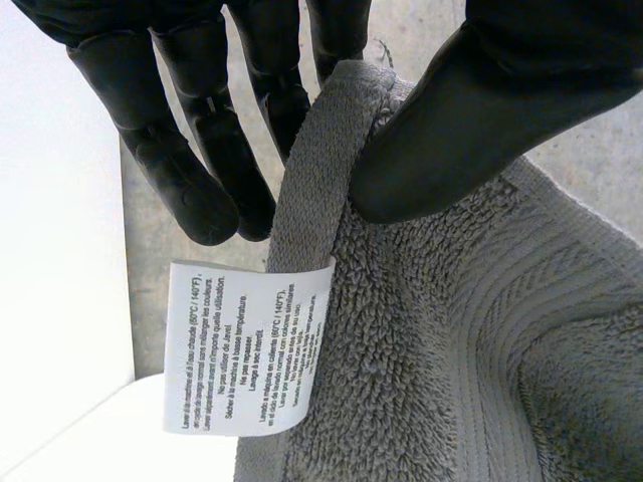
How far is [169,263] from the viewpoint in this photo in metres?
0.646

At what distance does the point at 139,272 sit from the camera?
64.3 centimetres

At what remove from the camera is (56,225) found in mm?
466

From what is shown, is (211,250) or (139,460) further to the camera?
(211,250)

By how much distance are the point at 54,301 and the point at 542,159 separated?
28.53 inches

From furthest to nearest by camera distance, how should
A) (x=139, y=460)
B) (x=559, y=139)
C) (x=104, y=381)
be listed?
(x=559, y=139)
(x=104, y=381)
(x=139, y=460)

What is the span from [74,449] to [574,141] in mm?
803

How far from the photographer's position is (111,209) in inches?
23.32

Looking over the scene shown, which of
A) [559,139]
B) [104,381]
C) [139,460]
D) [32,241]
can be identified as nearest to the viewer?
[139,460]

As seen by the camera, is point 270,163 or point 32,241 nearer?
point 32,241

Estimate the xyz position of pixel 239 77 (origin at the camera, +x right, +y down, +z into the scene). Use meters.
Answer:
(-0.135, -0.272, 0.640)

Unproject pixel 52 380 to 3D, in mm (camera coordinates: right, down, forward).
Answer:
(-304, 153, 440)

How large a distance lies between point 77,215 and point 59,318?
13.5 cm

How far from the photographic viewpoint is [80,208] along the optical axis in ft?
1.695

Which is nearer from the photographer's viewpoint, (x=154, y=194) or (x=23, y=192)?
(x=23, y=192)

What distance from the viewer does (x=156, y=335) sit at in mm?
646

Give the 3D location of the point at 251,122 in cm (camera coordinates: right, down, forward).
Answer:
(-11.5, -20.0, 64.1)

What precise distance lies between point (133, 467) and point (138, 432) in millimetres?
79

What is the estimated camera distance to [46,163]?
45.4cm

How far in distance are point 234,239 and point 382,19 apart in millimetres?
433

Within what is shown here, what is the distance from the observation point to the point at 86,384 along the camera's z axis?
19.82 inches

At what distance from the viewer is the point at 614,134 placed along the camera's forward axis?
2.096 ft

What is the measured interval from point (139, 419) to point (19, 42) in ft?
1.448
